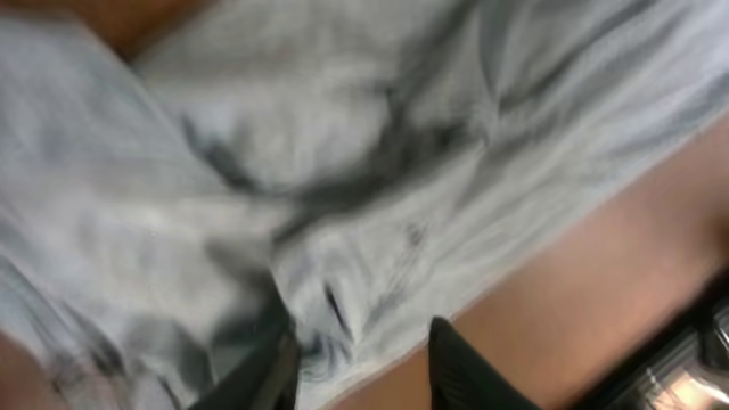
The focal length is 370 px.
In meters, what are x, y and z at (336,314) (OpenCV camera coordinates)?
(-0.016, 0.061, 0.207)

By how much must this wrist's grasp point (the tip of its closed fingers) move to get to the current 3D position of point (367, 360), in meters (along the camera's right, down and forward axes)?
(0.002, 0.064, 0.138)

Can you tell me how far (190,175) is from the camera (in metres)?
0.16

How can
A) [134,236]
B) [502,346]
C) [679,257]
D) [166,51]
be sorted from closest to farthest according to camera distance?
[166,51] → [134,236] → [502,346] → [679,257]

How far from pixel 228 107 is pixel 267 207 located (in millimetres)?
48

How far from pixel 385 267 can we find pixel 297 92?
10.5cm

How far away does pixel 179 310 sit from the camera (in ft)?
0.58

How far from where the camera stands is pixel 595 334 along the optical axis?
0.33m

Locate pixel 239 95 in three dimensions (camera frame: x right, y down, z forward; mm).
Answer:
(-52, -45, 151)

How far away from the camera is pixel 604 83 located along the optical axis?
0.22 meters

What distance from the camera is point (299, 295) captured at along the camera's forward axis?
0.639 ft

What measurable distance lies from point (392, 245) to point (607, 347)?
278mm

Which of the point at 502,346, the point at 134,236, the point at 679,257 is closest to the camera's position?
the point at 134,236

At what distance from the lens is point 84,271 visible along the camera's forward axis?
0.15 meters

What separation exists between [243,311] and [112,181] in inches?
3.37

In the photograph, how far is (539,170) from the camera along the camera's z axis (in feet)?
0.73

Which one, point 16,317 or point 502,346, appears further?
point 502,346

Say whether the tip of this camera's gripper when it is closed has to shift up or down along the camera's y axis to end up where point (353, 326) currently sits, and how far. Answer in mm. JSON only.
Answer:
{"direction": "down", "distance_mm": 37}

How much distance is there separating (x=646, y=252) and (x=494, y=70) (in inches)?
9.18

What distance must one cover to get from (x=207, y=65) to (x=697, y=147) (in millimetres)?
343

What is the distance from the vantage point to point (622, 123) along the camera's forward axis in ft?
0.78

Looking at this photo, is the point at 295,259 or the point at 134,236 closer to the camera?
the point at 134,236

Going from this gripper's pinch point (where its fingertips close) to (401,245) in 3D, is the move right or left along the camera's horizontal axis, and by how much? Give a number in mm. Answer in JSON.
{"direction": "right", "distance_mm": 21}

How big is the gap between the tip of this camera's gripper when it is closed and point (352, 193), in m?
0.10

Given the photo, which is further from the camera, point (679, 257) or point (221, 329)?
point (679, 257)

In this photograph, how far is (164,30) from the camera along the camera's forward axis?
0.442 ft

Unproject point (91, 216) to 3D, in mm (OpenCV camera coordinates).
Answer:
(-111, 5, 149)
